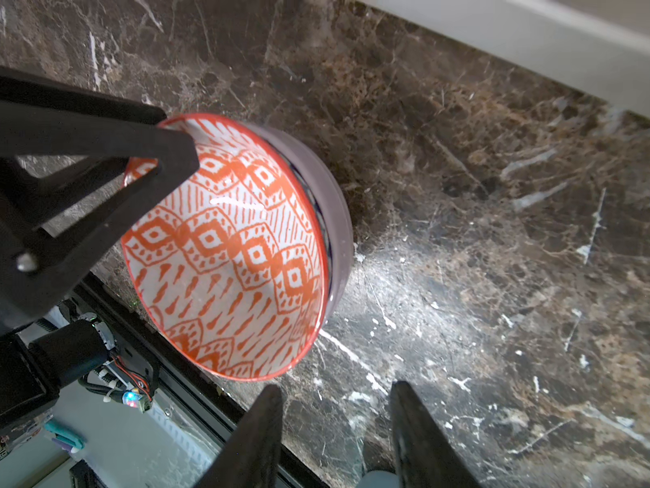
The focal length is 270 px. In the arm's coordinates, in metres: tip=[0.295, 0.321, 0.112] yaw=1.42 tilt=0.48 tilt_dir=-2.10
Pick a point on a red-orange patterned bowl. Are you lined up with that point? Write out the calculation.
Red-orange patterned bowl: pixel (224, 253)
Going straight down, the gripper lands at: (399, 282)
Error right in the image ≈ -0.102 m
Error up in the image ≈ 0.018 m
Image right, in the arm's axes = (cos(yaw), sin(yaw)) = (cos(1.42), sin(1.42)) = (0.150, 0.989)
Image up, in the arm's axes = (-sin(yaw), cos(yaw)) = (-0.989, 0.150)
Move = error right * image right + error up * image up = -0.102 * (0.150, 0.989) + 0.018 * (-0.989, 0.150) = (-0.033, -0.098) m
New position = tip + move = (0.295, 0.321) + (-0.033, -0.098) = (0.262, 0.223) m
Length of the move = sqrt((-0.033)^2 + (-0.098)^2) = 0.103 m
Lined up (within 0.02 m)? 0.103 >= 0.02, so no
